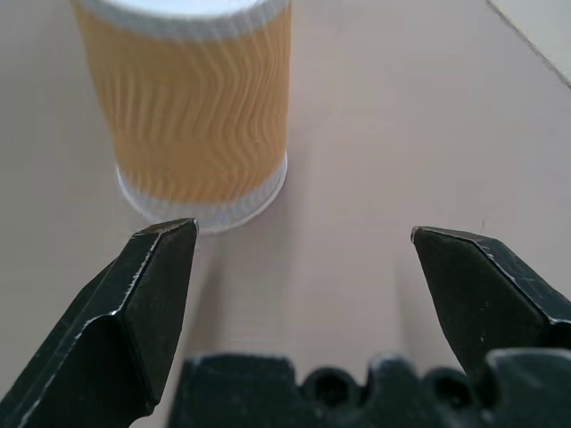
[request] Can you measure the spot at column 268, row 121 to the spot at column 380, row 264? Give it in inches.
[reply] 2.8 in
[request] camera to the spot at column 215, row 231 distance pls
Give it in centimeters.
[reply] 13.9 cm
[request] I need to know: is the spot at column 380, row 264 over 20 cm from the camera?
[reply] no
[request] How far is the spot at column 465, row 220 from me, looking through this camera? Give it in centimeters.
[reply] 15.8 cm
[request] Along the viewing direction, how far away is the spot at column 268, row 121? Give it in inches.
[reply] 4.5 in
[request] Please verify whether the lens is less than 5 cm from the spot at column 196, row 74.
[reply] no
